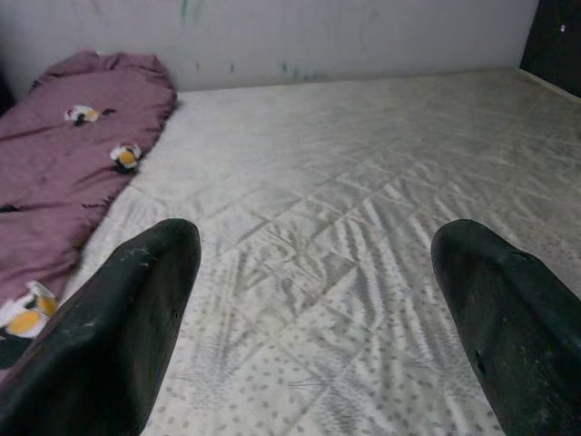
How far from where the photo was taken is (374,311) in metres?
0.505

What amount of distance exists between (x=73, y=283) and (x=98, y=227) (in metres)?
0.140

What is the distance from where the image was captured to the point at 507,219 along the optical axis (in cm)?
64.7

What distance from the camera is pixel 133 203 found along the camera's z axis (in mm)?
742

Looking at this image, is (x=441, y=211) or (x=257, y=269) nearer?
(x=257, y=269)

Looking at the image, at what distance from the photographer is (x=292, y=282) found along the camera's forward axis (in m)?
0.552

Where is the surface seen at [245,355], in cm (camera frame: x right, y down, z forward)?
(-6.2, 16.9, 46.3)

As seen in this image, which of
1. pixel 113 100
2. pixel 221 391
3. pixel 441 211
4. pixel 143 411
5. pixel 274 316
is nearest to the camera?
pixel 143 411

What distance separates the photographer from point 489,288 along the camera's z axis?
2.94 inches

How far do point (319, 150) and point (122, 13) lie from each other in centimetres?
78.3

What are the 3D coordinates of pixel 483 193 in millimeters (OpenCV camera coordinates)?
(365, -54, 713)

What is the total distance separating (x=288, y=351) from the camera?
1.526 ft

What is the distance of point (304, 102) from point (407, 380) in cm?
88.1

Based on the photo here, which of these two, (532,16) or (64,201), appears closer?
(64,201)

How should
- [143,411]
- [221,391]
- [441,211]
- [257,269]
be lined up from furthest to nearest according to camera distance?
1. [441,211]
2. [257,269]
3. [221,391]
4. [143,411]

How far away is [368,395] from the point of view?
41.4 centimetres

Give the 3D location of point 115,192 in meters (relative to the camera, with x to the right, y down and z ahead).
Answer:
(-0.373, -0.060, 0.764)

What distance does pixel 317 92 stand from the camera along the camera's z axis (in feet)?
3.841

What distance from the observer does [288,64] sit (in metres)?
1.237

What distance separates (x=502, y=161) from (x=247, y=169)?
0.560m

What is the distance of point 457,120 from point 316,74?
51.9cm

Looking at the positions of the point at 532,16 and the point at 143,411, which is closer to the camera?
the point at 143,411

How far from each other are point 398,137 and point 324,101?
1.008 feet
